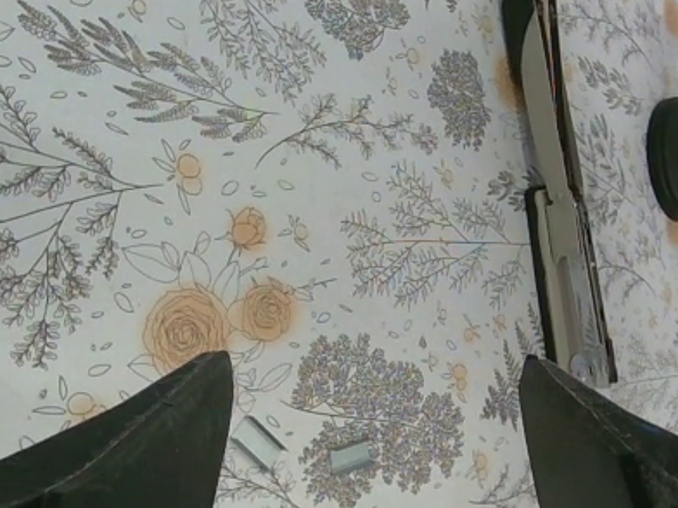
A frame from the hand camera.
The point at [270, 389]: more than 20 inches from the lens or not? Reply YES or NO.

NO

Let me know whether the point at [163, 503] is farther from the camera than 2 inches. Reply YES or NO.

YES

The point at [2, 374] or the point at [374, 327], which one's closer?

point at [2, 374]

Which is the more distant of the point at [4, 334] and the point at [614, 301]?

point at [614, 301]

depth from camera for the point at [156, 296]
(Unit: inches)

11.2

